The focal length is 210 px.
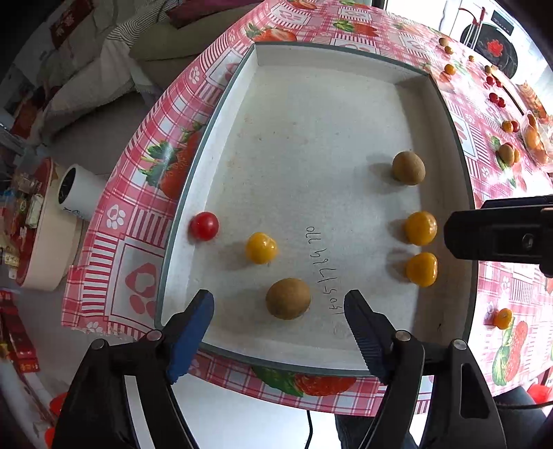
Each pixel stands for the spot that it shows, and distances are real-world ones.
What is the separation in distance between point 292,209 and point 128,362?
0.135 m

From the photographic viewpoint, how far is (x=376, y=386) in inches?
4.62

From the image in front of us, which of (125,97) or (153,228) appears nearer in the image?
(153,228)

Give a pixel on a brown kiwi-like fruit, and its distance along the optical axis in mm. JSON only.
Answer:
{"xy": [288, 299], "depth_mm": 115}

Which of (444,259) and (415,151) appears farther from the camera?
(415,151)

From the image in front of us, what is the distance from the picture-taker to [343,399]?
0.116 metres

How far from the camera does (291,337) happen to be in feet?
0.434

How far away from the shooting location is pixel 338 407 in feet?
0.372

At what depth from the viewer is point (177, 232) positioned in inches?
5.01

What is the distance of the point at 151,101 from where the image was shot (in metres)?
0.886

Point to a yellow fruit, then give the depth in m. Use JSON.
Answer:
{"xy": [261, 248], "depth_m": 0.131}

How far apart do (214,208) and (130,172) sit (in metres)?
0.076

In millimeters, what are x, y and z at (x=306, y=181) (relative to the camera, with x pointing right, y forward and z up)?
(21, 156, 41)

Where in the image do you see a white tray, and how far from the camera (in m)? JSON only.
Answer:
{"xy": [311, 121], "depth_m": 0.170}

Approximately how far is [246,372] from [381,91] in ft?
0.976

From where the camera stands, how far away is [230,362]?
13.2cm

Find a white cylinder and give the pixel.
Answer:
(78, 193)

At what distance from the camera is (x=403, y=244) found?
139 mm

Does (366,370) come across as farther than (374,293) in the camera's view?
No

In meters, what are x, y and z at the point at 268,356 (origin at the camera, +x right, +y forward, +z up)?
(-0.007, 0.119, -0.076)

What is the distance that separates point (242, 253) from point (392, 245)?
10.8 cm

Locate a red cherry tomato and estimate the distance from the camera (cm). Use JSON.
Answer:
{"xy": [204, 226], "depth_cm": 13.9}
